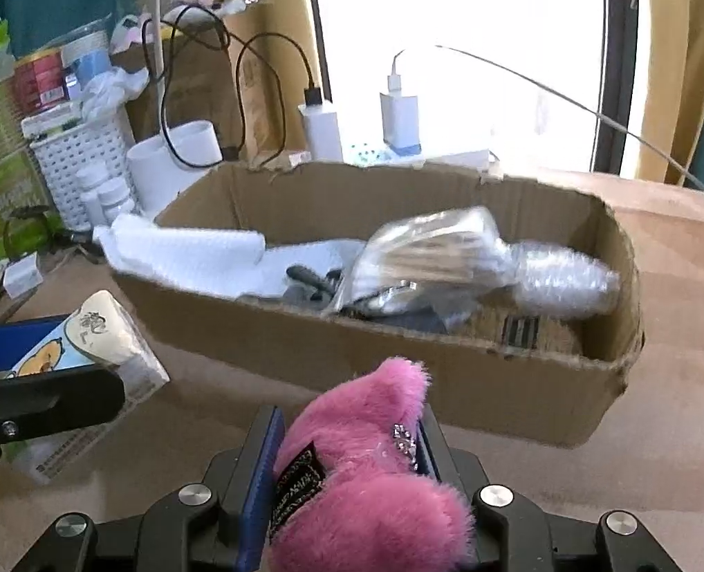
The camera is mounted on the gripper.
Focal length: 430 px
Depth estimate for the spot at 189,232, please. Around 22.7 cm.
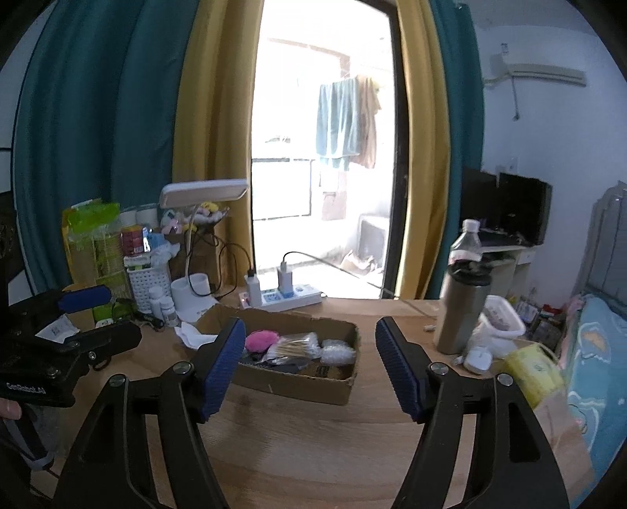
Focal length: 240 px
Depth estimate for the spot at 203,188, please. Around 32.5 cm.
